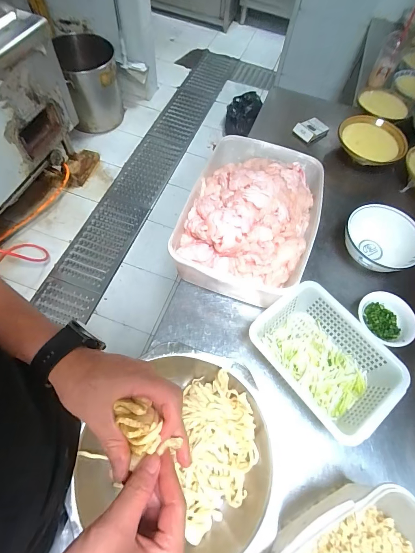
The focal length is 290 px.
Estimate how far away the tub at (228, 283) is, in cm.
67.1
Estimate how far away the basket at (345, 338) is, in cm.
56.4
